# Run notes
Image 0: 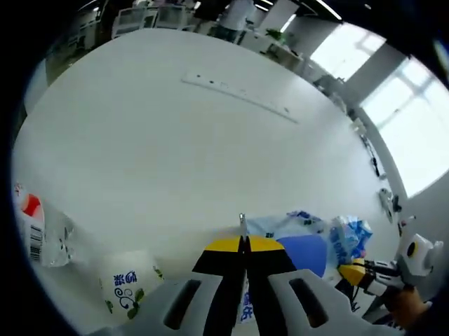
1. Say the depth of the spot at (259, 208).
Roughly 179 millimeters.
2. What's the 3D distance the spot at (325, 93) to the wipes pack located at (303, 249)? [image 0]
Roughly 2204 millimeters.
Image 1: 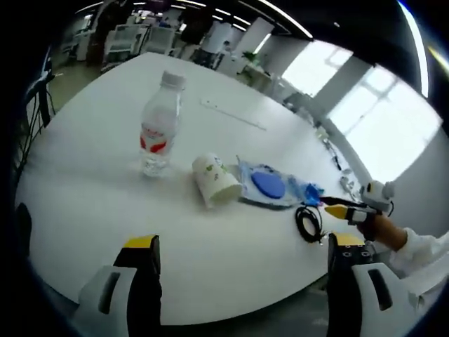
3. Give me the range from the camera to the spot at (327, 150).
Roughly 1124 millimeters.
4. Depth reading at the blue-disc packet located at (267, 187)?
Roughly 356 millimeters.
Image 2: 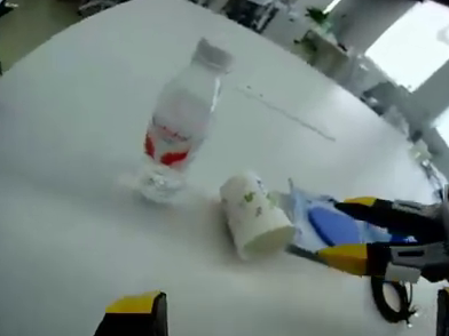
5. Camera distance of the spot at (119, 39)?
Roughly 451 millimeters.
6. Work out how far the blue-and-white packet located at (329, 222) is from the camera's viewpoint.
Roughly 345 millimeters.
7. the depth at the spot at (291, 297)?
Roughly 249 millimeters.
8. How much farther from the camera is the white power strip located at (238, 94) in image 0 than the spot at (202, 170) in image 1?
49 millimeters.
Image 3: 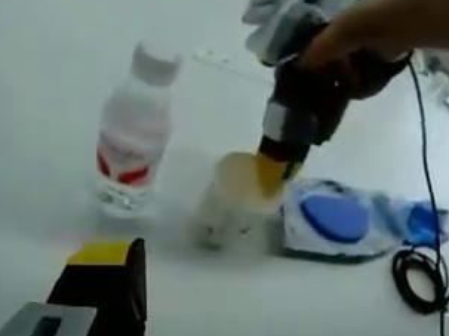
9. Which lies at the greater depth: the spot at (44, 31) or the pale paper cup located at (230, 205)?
The spot at (44, 31).
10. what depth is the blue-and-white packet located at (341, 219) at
Roughly 394 millimeters.
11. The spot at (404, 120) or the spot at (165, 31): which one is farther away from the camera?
The spot at (404, 120).
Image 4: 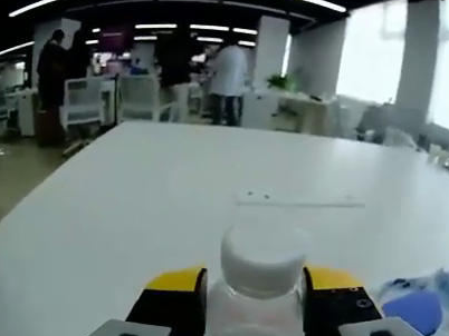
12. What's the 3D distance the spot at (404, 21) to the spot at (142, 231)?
Roughly 3728 millimeters.
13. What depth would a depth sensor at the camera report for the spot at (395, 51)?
Roughly 2369 millimeters.
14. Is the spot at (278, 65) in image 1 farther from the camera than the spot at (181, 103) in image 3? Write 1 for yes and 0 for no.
1
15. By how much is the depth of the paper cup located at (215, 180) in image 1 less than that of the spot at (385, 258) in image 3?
170 millimeters.
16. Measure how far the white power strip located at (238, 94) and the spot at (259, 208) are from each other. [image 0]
Roughly 235 millimeters.
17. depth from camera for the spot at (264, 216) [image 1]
Roughly 312 millimeters.
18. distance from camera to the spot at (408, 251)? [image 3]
Roughly 404 millimeters.
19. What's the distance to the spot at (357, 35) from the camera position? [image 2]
Roughly 4010 millimeters.
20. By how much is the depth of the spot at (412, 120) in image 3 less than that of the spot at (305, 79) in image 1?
2182 millimeters.
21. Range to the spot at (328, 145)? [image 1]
Roughly 1253 millimeters.
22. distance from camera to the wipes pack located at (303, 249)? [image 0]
Roughly 145 millimeters.
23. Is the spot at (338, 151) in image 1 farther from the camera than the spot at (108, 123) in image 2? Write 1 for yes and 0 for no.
1
